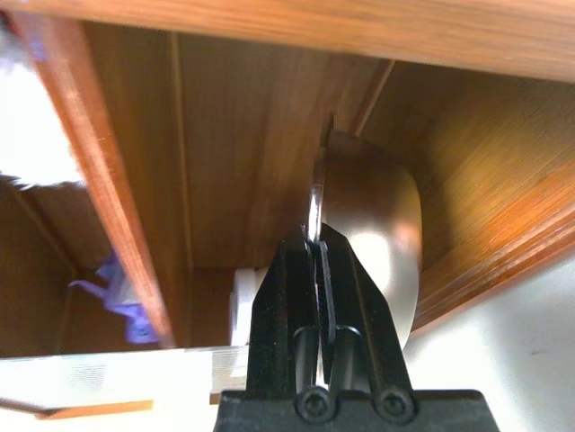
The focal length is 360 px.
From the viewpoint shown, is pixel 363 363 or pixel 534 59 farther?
pixel 534 59

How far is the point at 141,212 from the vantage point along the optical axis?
0.573 ft

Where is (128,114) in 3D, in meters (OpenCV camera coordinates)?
(-0.064, -0.041, 0.146)

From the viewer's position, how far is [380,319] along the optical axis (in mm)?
72

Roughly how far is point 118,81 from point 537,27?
0.422ft

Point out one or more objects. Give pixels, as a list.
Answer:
- purple box (122,298)
- white bottle (243,301)

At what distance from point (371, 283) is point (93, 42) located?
0.331 feet

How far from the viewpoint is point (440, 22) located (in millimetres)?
83

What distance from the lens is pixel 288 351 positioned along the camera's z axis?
0.07m

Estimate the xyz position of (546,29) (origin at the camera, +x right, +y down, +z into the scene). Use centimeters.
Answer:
(6.7, -4.7, 8.8)

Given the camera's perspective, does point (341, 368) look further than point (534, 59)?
No

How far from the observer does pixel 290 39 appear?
8.2 cm

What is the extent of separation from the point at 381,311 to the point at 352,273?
1.2 centimetres

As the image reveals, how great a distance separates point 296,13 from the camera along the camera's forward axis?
0.08 meters

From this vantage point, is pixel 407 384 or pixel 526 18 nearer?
pixel 407 384

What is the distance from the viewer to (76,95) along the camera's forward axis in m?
0.10

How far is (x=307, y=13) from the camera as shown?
0.254 ft

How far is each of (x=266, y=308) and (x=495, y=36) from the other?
8.7 centimetres
